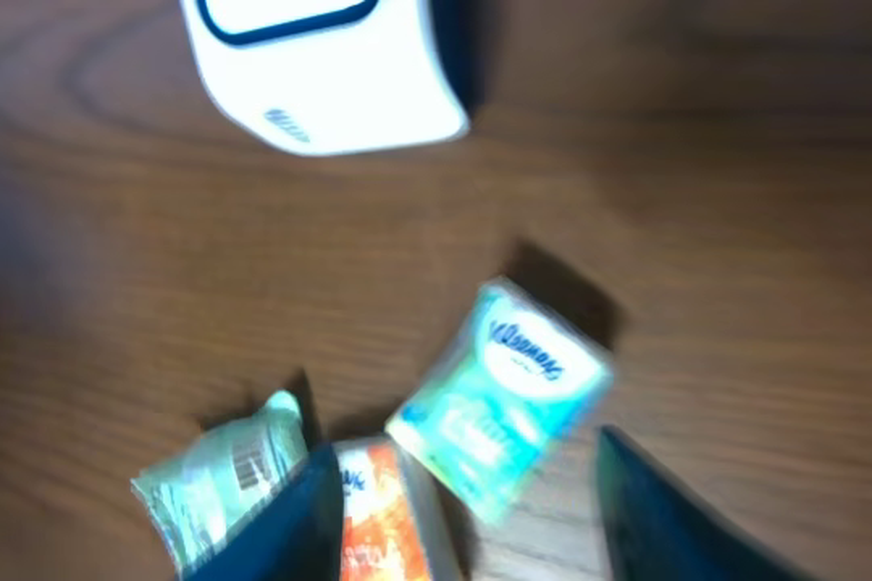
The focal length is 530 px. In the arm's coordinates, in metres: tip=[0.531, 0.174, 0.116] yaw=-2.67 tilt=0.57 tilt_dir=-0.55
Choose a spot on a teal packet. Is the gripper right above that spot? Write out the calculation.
Teal packet: at (520, 376)
Where the gripper would land: (537, 403)
Error right in the image: about -0.005 m
Error up in the image: about 0.009 m
Image right, in the arm's axes = (cos(yaw), sin(yaw)) = (cos(-2.67), sin(-2.67)) = (-0.891, -0.454)
Image up, in the arm's axes = (-sin(yaw), cos(yaw)) = (0.454, -0.891)
Move = error right * image right + error up * image up = -0.005 * (-0.891, -0.454) + 0.009 * (0.454, -0.891) = (0.009, -0.006) m
Goal = tip + move = (0.531, 0.174) + (0.009, -0.006) = (0.540, 0.168) m
Distance to move = sqrt(0.009^2 + (-0.006)^2) = 0.011 m
Lined up (within 0.02 m)? 0.011 < 0.02, so yes
